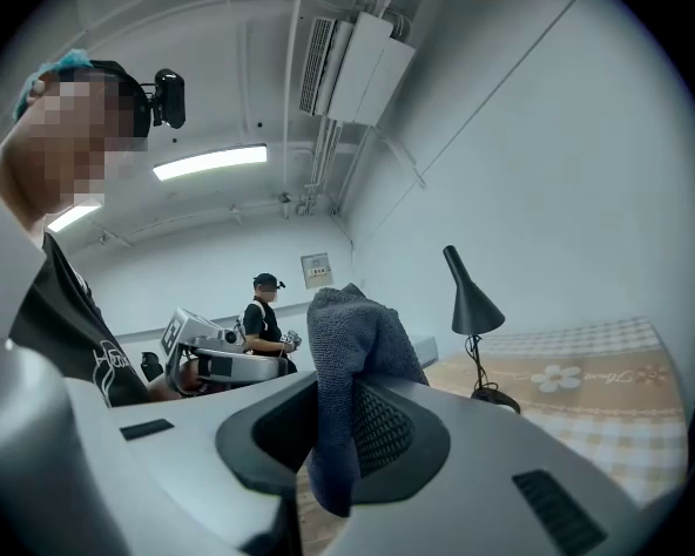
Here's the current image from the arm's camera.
Prompt: What's the camera depth reading for pixel column 466, row 205?
1. 2165 millimetres 2. 1137 millimetres 3. 4123 millimetres
Response: 2

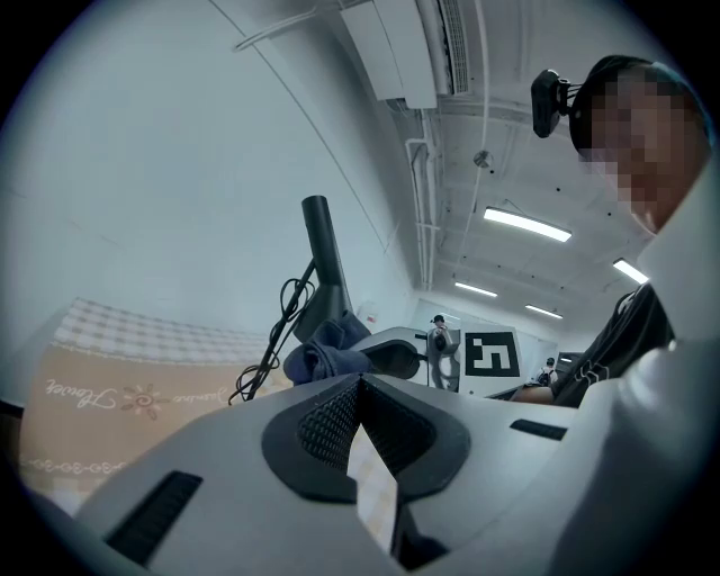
Prompt: What's the camera depth reading for the lamp at column 324, row 270?
1. 146 millimetres 2. 265 millimetres
Response: 2

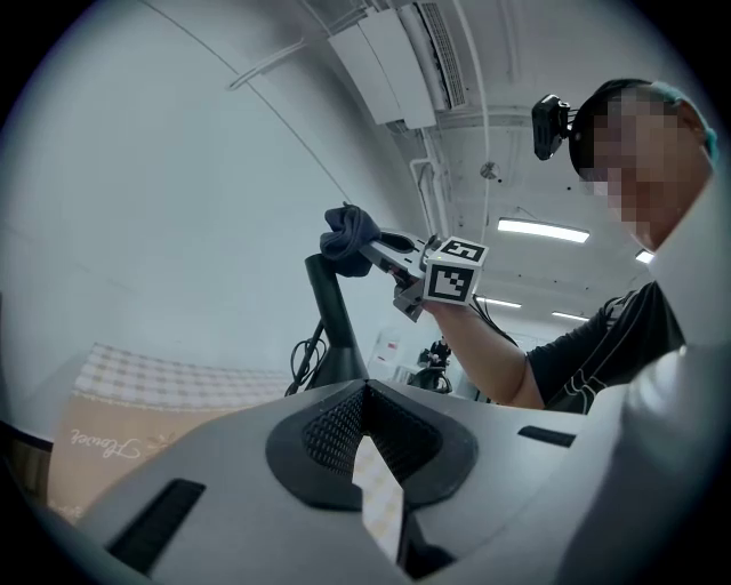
Prompt: What's the camera depth reading for pixel column 458, row 184?
1. 2306 millimetres 2. 1634 millimetres
Response: 1

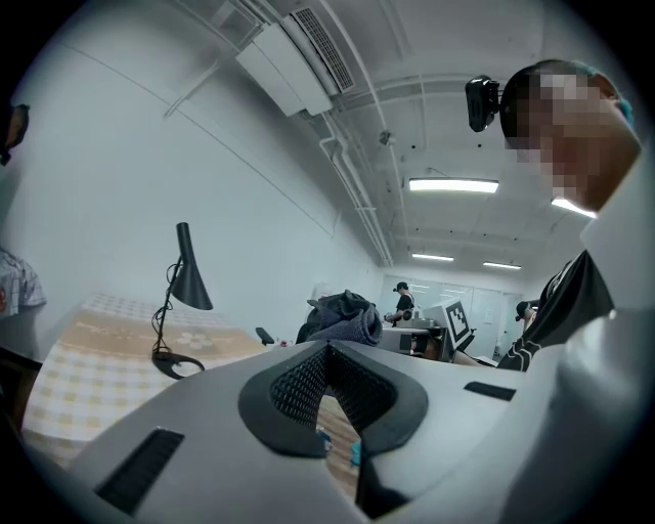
Prompt: What's the camera depth reading for pixel column 274, row 215?
1. 813 millimetres 2. 1657 millimetres
Response: 2

